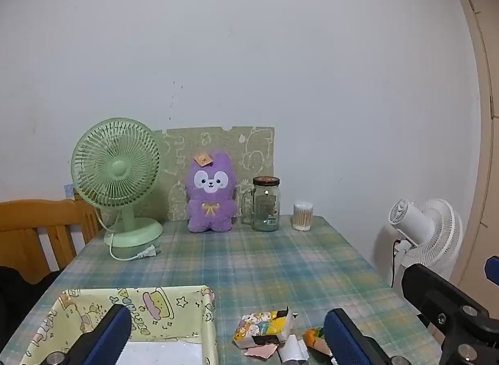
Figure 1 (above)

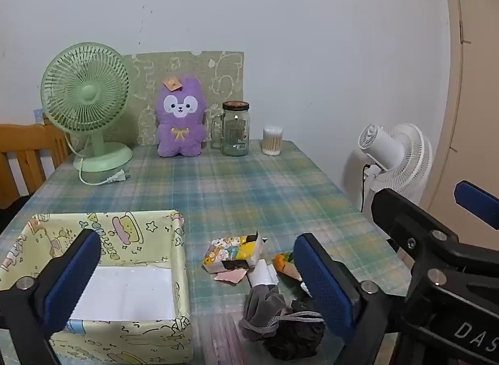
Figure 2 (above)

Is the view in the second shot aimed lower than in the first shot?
Yes.
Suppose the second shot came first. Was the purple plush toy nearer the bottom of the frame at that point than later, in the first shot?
No.
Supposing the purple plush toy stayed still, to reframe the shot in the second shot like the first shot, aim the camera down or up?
Up.
